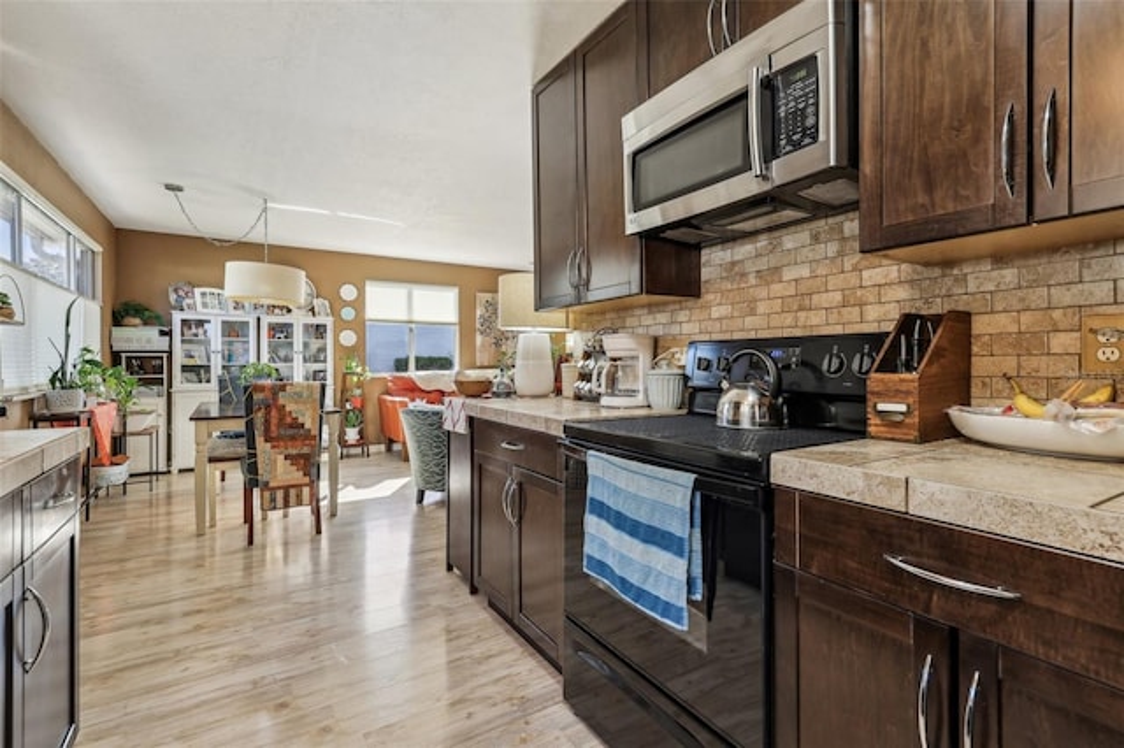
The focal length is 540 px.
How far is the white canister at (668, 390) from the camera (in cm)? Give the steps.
Edges: (665, 369), (665, 411)
Physical size ~ 15.3 cm
Apparent size = 411 - 369 = 42 px
Distance = focal length * physical size / apparent size = 540 * 15.3 / 42 = 196.7 cm
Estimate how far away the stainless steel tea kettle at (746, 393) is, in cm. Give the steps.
Edges: (748, 348), (748, 429)
Physical size ~ 22.1 cm
Apparent size = 429 - 348 = 81 px
Distance = focal length * physical size / apparent size = 540 * 22.1 / 81 = 147.3 cm
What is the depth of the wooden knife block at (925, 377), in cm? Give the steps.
Edges: (918, 313), (918, 444)
Physical size ~ 29.4 cm
Apparent size = 444 - 313 = 131 px
Distance = focal length * physical size / apparent size = 540 * 29.4 / 131 = 121.2 cm
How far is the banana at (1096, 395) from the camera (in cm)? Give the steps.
Edges: (1076, 405), (1116, 390)
Physical size ~ 8.4 cm
Apparent size = sqrt((1116 - 1076)**2 + (405 - 390)**2) = 43 px
Distance = focal length * physical size / apparent size = 540 * 8.4 / 43 = 105.5 cm
